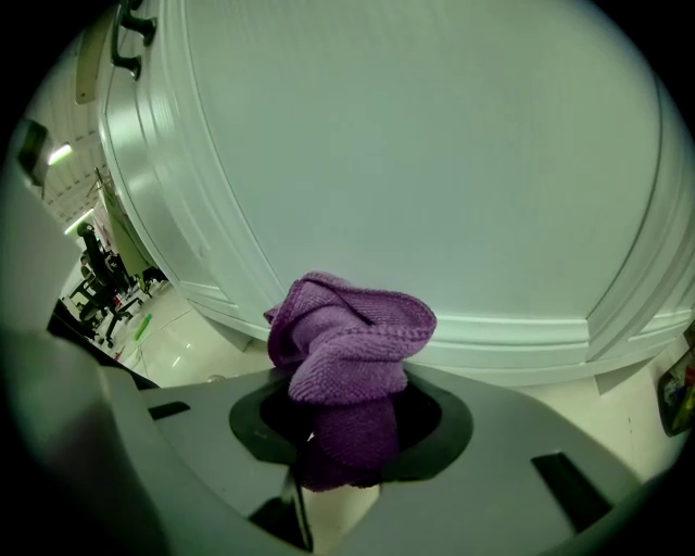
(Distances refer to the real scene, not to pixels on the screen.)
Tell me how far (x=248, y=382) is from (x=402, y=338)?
3.00 inches

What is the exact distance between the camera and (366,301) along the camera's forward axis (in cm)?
8.6

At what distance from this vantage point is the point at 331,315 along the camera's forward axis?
3.28 inches

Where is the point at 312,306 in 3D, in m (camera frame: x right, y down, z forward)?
(-0.021, 0.014, 0.086)

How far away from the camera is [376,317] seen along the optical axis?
0.082 meters

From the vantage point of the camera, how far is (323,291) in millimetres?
88

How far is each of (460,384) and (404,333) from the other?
0.039 m

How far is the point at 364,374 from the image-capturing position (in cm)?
6.1

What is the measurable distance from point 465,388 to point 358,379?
0.049 metres

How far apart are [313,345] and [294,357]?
33 millimetres

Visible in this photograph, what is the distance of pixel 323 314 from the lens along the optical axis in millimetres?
84

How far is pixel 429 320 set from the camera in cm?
7.1

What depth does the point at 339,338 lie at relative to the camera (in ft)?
0.226

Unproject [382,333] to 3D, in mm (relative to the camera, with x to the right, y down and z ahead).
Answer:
(13, 22, 66)

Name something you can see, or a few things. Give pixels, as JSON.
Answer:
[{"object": "white sink cabinet", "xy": [434, 163]}]
